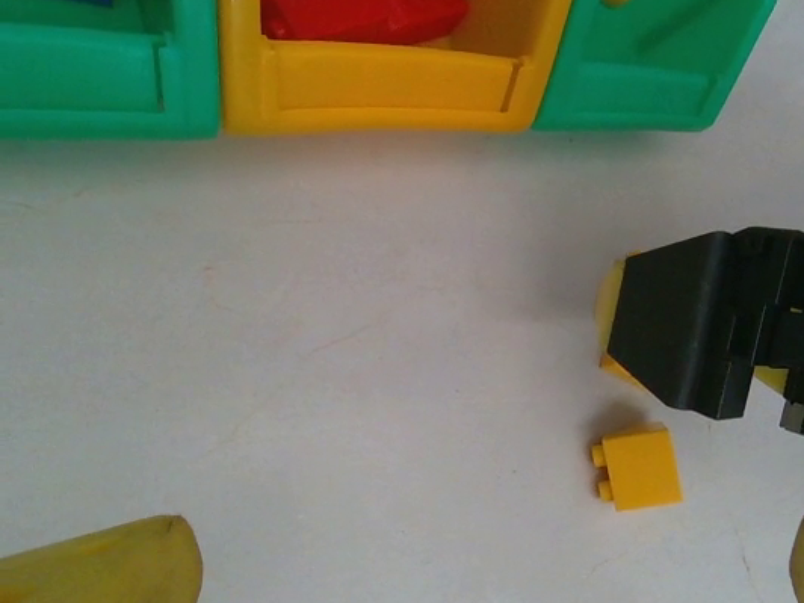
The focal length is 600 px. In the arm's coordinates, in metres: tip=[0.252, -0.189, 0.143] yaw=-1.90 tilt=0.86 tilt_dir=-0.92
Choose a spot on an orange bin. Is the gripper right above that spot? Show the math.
Orange bin: at (380, 91)
Spot straight below the gripper: (287, 505)
Gap right in the picture ~ 0.010 m
Gap up in the picture ~ 0.134 m
Picture right, in the arm's axes = (cos(yaw), sin(yaw)) = (cos(-1.90), sin(-1.90)) = (-0.323, -0.946)
Picture up, in the arm's axes = (-sin(yaw), cos(yaw)) = (0.946, -0.323)
Move = gap right * picture right + gap up * picture up = 0.010 * (-0.323, -0.946) + 0.134 * (0.946, -0.323) = (0.124, -0.053) m
New position = tip + move = (0.252, -0.189) + (0.124, -0.053) = (0.376, -0.242) m
Distance to move = sqrt(0.124**2 + (-0.053)**2) = 0.135 m
Lined up (within 0.02 m)? 0.135 >= 0.02, so no
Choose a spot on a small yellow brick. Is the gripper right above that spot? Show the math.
Small yellow brick: at (638, 466)
Spot straight below the gripper: (287, 505)
Gap right in the picture ~ 0.144 m
Gap up in the picture ~ 0.011 m
Picture right, in the arm's axes = (cos(yaw), sin(yaw)) = (cos(-1.90), sin(-1.90)) = (-0.323, -0.946)
Picture up, in the arm's axes = (-sin(yaw), cos(yaw)) = (0.946, -0.323)
Move = gap right * picture right + gap up * picture up = 0.144 * (-0.323, -0.946) + 0.011 * (0.946, -0.323) = (-0.036, -0.140) m
New position = tip + move = (0.252, -0.189) + (-0.036, -0.140) = (0.216, -0.329) m
Distance to move = sqrt((-0.036)**2 + (-0.140)**2) = 0.145 m
Lined up (within 0.02 m)? 0.145 >= 0.02, so no
